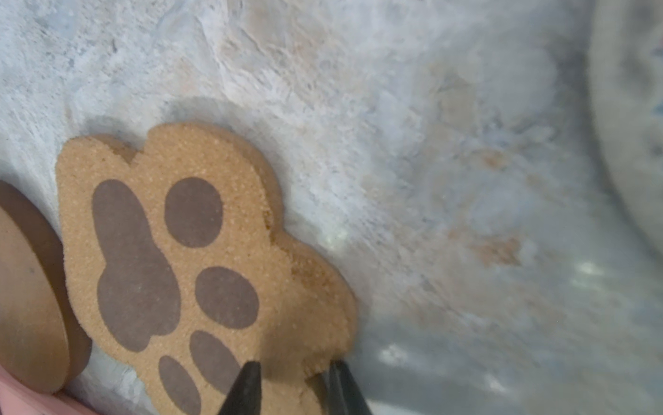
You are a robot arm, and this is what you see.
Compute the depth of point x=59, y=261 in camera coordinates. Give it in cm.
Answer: 12.6 cm
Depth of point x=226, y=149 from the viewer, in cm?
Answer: 7.9 cm
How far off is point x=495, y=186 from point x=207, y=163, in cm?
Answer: 6.9 cm
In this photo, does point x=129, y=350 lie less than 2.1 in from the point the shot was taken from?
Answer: no
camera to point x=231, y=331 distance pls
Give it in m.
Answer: 0.098 m
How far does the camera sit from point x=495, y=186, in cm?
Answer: 7.0 cm
